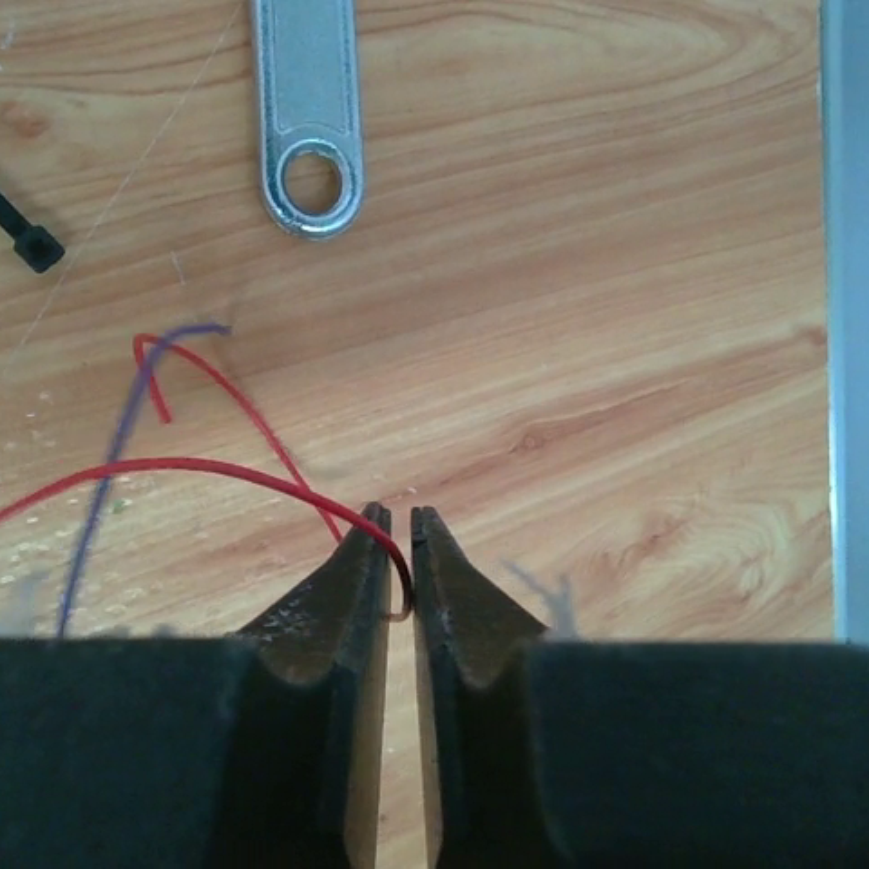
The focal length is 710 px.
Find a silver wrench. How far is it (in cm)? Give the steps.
Pixel: (305, 37)
Edges: (261, 120), (359, 115)
Apparent span = √((359 − 261)² + (120 − 115)²) = 98 px
Actual span ≈ 2.4 cm
Distance = focal length × actual span / apparent span = 710 × 2.4 / 98 = 17.4 cm
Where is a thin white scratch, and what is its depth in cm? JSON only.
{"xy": [42, 317], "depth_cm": 15.9}
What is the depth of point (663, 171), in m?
0.230
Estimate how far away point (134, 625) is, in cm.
18.2
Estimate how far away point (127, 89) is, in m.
0.158
